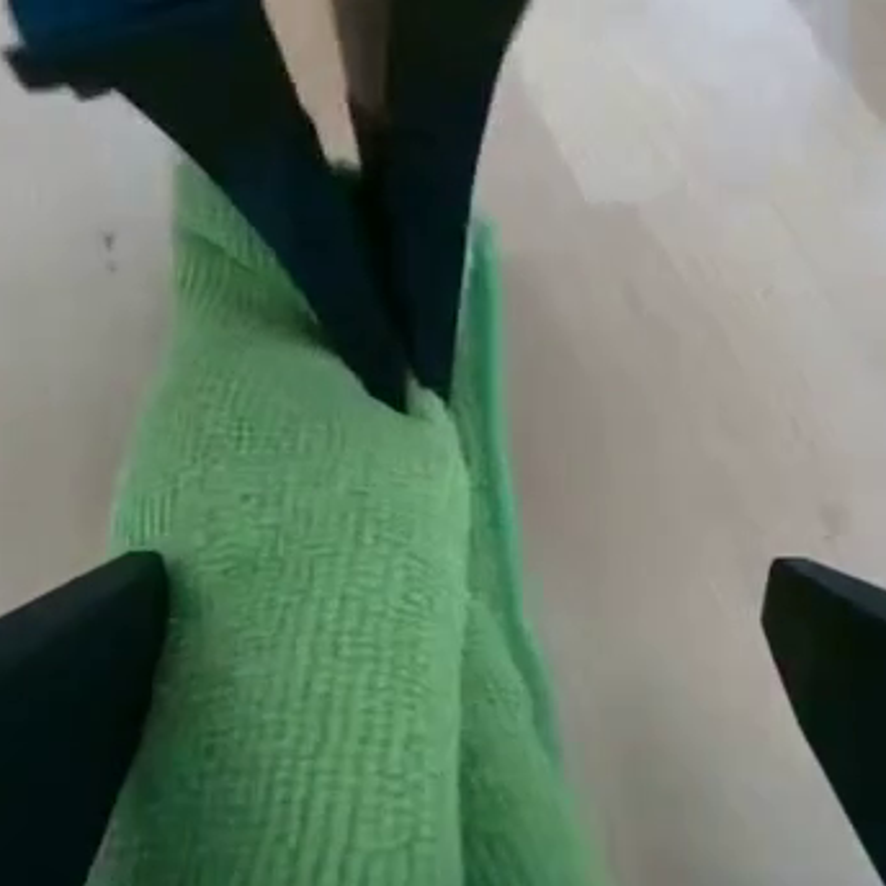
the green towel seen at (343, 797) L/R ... Left.
